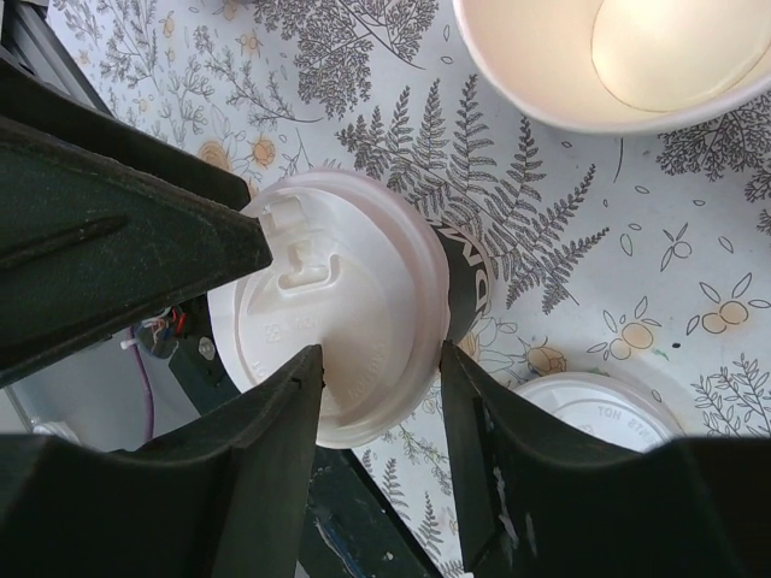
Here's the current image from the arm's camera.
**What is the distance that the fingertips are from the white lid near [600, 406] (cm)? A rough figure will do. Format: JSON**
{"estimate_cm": 12}

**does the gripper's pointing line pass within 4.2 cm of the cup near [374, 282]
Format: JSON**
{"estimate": true}

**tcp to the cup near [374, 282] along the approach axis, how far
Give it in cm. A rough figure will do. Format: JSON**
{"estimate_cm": 1}

